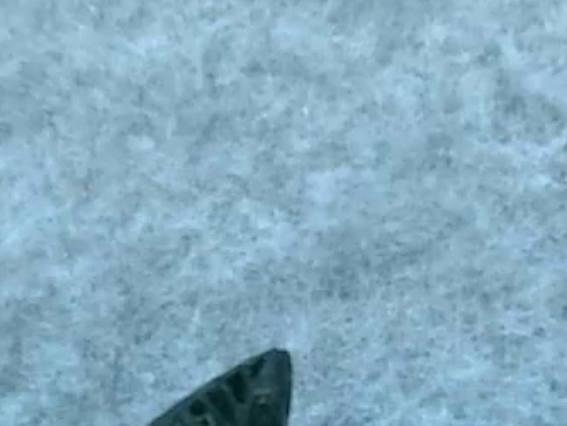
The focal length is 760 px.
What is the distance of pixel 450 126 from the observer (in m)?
0.139

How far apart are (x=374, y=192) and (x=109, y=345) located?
5.5 cm

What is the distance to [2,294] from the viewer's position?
142 mm

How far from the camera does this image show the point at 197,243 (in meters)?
0.140

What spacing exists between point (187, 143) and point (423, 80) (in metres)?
0.045

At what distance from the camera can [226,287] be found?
0.453 ft

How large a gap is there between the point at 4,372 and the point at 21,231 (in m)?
0.025

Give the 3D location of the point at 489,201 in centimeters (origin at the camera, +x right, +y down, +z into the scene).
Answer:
(3.7, -0.2, 13.6)

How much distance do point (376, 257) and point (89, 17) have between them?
0.071 m

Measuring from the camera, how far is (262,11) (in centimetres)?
14.6

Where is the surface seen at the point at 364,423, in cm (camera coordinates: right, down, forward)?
(1.4, 3.7, 13.2)

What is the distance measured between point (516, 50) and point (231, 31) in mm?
53

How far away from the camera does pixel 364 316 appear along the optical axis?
0.135 metres

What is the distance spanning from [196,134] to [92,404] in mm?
51

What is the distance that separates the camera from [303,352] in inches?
5.30

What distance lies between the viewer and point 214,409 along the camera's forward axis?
107 mm

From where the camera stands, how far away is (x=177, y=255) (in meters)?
0.140

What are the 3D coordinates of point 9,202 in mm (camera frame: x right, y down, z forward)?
(-50, -2, 145)
